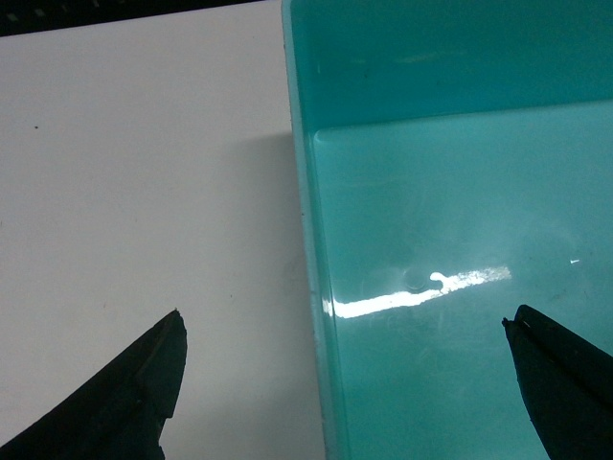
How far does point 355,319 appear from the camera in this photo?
20.9 cm

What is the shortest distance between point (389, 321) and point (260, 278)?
0.075 metres

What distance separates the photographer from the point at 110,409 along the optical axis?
6.9 centimetres

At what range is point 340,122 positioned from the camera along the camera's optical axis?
24.9 centimetres

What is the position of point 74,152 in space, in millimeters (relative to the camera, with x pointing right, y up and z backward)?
(-153, 55, -245)

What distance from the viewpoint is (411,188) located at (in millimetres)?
235

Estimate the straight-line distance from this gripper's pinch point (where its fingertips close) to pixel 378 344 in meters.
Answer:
0.112

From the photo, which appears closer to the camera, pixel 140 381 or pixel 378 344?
pixel 140 381

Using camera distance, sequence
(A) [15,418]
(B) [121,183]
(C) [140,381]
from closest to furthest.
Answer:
1. (C) [140,381]
2. (A) [15,418]
3. (B) [121,183]

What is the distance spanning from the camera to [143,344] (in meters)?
0.084

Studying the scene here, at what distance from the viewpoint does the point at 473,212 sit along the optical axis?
0.232 meters

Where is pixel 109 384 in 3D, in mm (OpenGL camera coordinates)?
(-39, -28, -73)

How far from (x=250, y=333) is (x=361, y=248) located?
7.7 cm

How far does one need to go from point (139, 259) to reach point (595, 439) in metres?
0.216

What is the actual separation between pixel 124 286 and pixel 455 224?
19.3 cm

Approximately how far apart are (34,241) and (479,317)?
0.258 metres

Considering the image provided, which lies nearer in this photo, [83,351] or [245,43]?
[83,351]

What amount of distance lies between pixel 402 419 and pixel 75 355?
0.576ft

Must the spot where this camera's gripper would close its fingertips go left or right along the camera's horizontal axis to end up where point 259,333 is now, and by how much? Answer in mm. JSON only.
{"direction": "left", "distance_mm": 39}

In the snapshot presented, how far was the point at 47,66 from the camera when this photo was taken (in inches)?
10.49

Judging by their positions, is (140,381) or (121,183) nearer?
(140,381)

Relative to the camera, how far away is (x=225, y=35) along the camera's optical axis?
0.276 meters

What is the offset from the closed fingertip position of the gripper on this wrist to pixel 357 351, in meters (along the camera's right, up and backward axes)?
(0.013, -0.036, -0.104)

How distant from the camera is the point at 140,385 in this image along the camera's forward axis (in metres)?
0.078

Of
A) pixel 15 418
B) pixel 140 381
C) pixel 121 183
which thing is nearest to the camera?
pixel 140 381

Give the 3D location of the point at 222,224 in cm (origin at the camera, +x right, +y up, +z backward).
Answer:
(-5.5, 0.8, -23.0)

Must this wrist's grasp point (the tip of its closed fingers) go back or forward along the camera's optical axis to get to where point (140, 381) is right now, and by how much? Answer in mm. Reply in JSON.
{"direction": "back", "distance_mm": 23}
